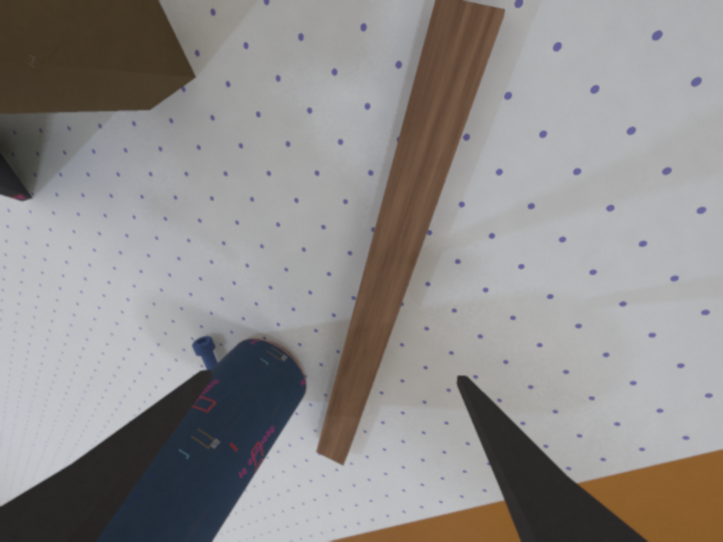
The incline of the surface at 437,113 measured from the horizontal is 0°.
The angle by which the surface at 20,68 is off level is 90°.
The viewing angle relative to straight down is 33°.
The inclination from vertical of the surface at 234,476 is 0°.
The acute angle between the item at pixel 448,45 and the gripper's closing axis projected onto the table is 78°.
